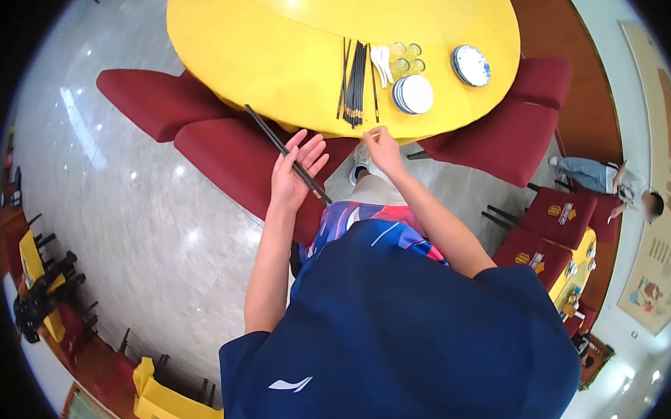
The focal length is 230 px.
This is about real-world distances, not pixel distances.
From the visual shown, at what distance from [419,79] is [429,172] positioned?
3.441 ft

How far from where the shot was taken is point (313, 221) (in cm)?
52.9

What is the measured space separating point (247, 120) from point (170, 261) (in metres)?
1.470

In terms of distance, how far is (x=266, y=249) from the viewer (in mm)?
411

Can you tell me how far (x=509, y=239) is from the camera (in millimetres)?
1376

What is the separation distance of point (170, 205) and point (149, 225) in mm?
290

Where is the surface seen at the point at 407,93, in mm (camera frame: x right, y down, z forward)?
(187, -312, 534)

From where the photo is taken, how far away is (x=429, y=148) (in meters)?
1.019

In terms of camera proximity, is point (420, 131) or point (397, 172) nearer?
point (397, 172)

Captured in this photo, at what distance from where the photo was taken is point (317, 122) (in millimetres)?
617

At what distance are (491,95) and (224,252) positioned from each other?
1.722 meters

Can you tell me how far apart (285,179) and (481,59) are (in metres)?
0.814

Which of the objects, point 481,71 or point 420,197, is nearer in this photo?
point 420,197

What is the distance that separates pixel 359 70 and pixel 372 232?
19.82 inches

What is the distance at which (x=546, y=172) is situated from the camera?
1698 millimetres

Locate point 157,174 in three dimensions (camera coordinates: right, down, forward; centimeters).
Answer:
(-124.3, -25.3, 121.9)

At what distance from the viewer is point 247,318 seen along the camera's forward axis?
370 mm

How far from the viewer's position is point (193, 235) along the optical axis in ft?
4.494

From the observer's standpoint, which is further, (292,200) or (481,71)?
(481,71)

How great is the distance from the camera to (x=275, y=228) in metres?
0.421

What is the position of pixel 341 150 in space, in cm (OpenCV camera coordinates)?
(2.4, -25.4, 96.2)
